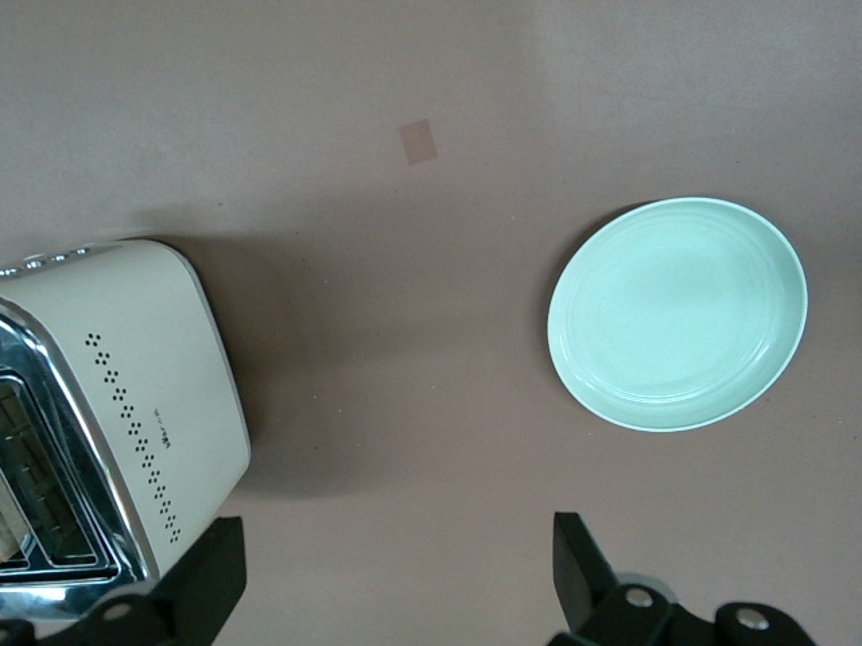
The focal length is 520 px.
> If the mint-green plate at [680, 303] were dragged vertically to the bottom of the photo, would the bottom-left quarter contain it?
no
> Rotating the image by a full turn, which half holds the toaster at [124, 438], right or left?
left
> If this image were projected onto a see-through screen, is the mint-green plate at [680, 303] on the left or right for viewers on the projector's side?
right
